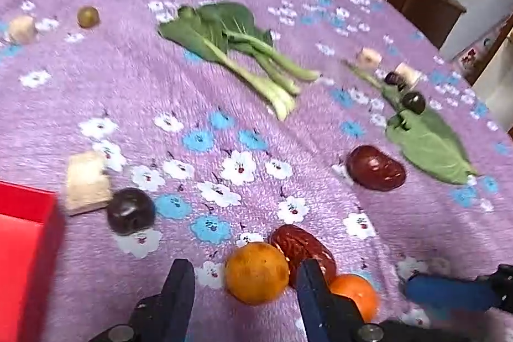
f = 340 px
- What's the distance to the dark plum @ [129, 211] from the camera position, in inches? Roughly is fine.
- 7 in or so.
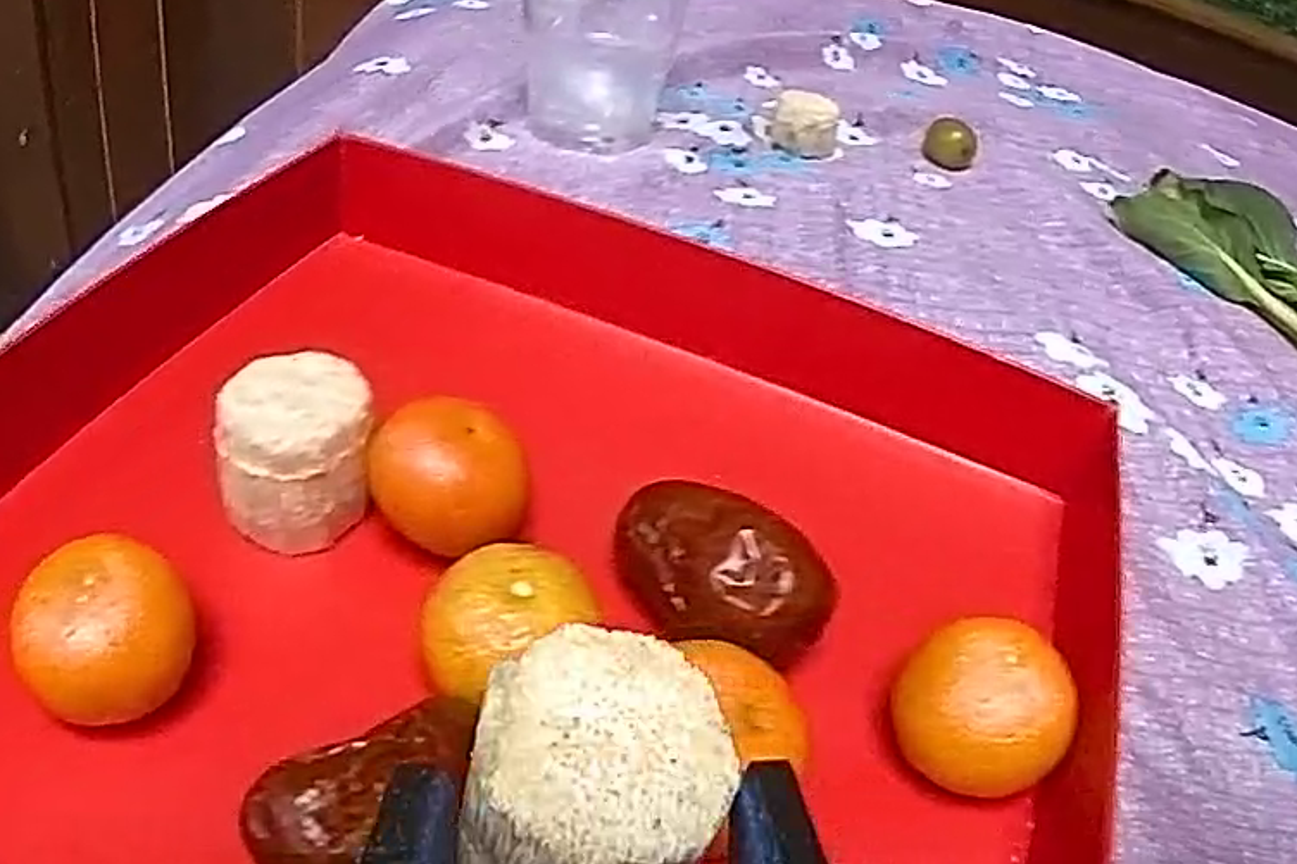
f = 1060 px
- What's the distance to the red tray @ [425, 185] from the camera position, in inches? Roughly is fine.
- 11 in or so.
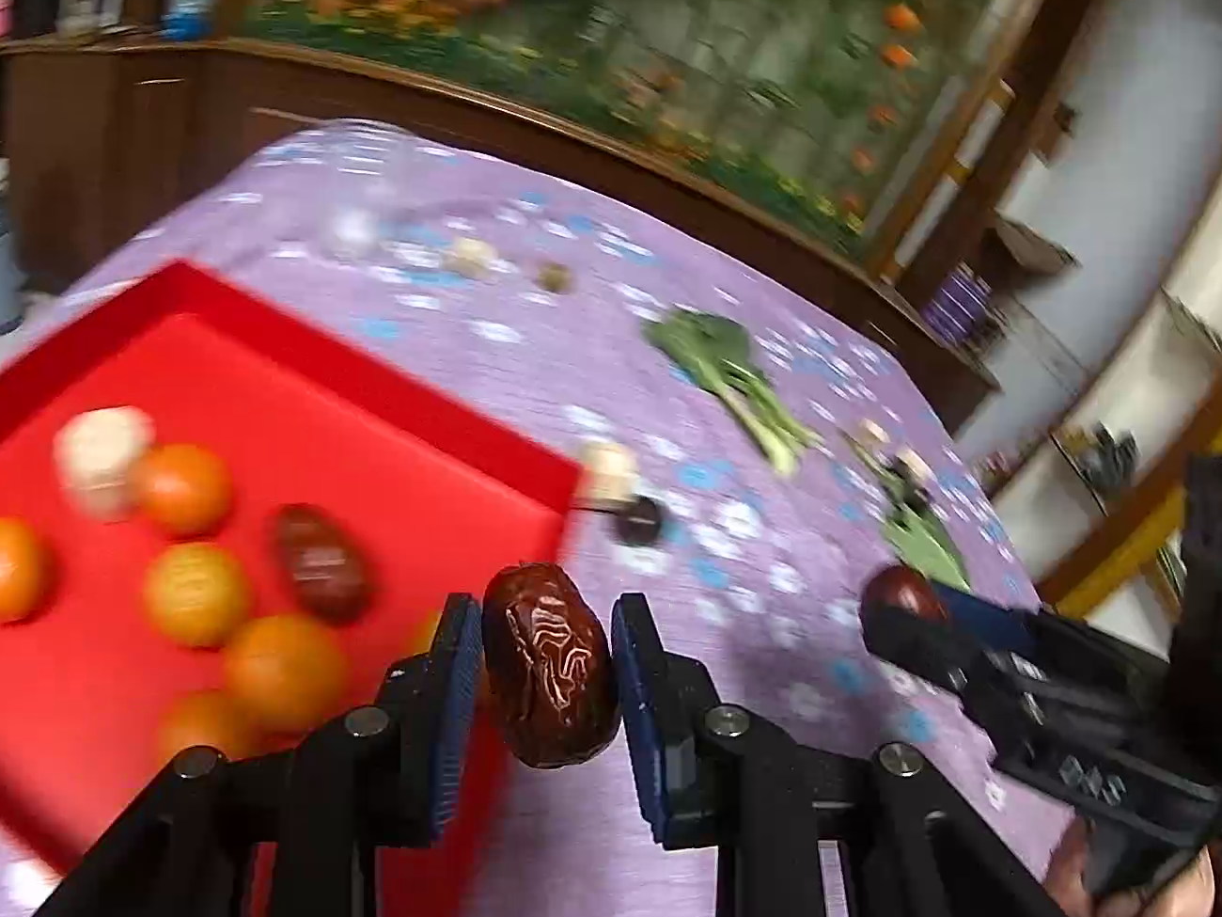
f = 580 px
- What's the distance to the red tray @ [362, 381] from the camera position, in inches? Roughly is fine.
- 10 in or so.
